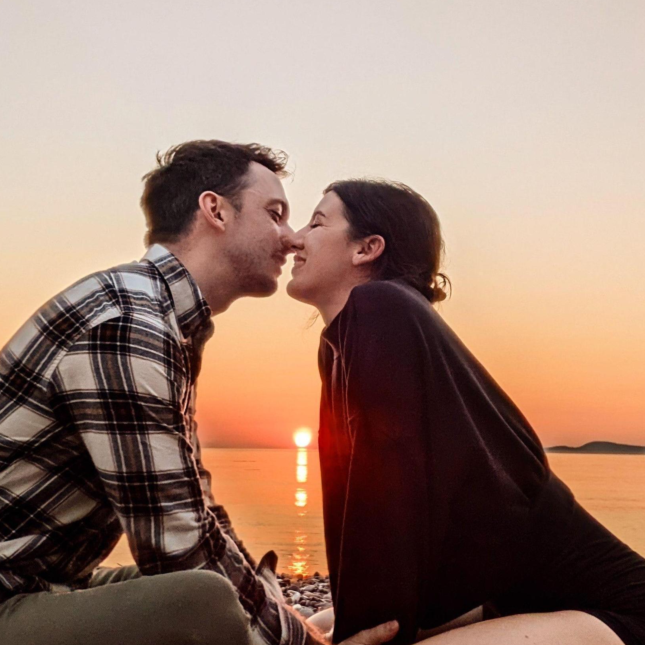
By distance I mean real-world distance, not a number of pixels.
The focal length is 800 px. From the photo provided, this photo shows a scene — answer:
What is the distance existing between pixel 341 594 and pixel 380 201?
1.60m

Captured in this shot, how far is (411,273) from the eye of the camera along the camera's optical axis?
3.27 m

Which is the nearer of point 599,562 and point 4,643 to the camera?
point 4,643

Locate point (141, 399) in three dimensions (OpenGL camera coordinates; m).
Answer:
(-0.47, -0.20, -2.06)

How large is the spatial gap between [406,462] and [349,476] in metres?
0.19

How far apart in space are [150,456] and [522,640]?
1.17 m

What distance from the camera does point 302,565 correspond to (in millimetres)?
7316

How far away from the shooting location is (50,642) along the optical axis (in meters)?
1.91

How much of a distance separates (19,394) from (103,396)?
25cm

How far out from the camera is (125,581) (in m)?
2.00

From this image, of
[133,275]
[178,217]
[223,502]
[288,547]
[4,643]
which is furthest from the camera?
[223,502]

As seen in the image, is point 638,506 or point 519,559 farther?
point 638,506

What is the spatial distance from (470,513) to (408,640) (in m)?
0.44

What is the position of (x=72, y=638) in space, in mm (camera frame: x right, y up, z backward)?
(-621, -782, -1919)

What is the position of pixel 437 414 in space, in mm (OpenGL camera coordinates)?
(364, -293, -2539)

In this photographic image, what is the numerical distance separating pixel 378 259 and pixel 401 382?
86 cm

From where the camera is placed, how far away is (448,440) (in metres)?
2.50

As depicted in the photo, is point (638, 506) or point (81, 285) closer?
point (81, 285)

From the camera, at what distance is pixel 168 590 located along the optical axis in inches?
77.9

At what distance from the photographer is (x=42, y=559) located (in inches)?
83.8

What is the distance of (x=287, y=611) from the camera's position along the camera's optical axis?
2285 millimetres

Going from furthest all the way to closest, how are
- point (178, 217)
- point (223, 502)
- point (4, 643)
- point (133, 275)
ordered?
point (223, 502), point (178, 217), point (133, 275), point (4, 643)

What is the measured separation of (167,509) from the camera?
205cm
